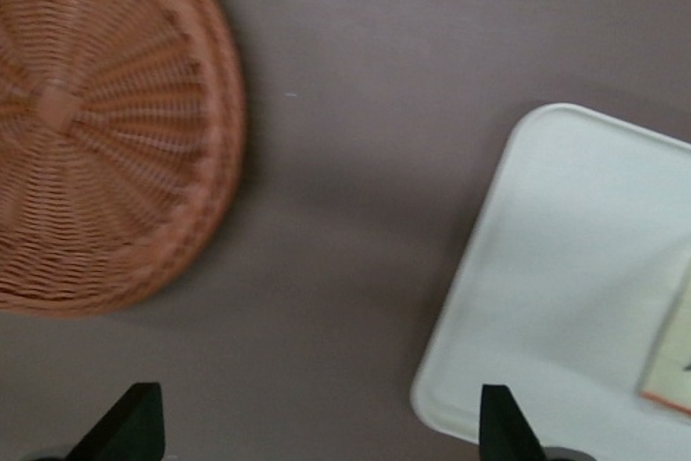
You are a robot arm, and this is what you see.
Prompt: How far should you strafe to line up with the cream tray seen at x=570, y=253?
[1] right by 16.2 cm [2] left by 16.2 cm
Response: [1]

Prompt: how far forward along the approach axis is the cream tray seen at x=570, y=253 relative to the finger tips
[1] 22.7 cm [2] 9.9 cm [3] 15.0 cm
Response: [1]

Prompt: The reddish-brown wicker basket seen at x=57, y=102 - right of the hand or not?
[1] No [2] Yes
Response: [1]

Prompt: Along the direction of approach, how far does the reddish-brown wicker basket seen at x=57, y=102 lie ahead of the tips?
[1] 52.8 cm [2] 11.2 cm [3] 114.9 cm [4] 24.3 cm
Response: [4]

